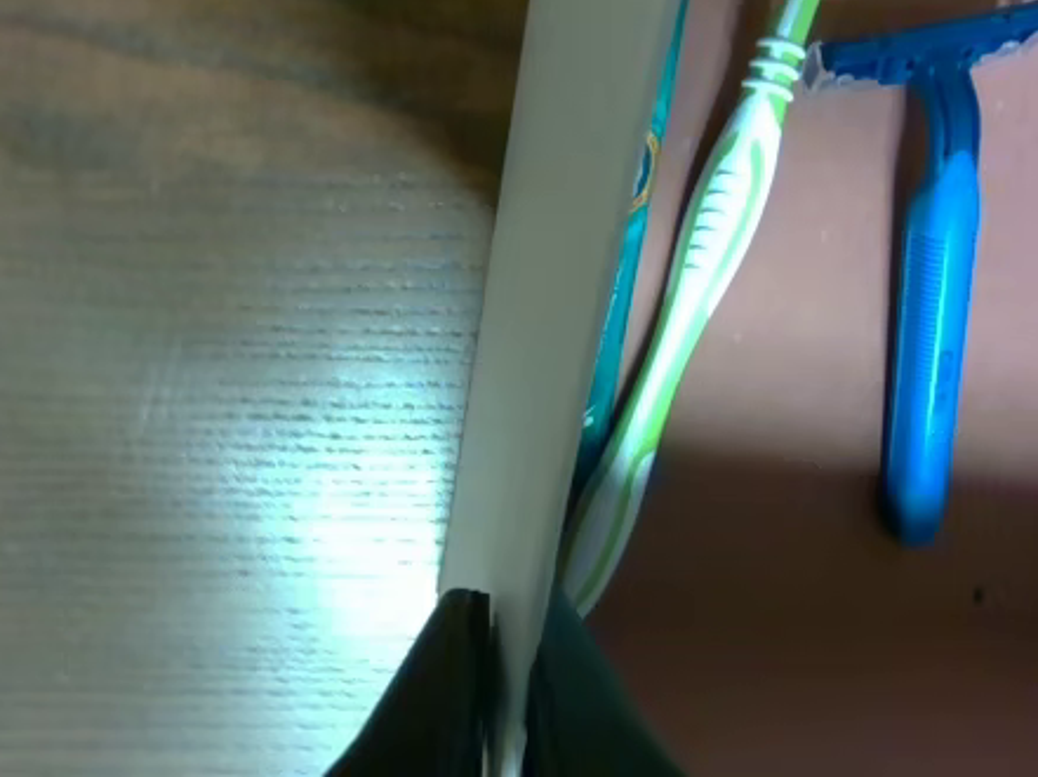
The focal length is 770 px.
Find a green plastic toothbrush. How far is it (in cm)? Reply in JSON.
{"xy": [730, 196], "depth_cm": 14.7}
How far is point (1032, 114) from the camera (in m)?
0.150
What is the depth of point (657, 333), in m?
0.157
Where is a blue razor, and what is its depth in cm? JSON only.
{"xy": [923, 57], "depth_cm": 13.9}
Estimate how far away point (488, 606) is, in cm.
9.2
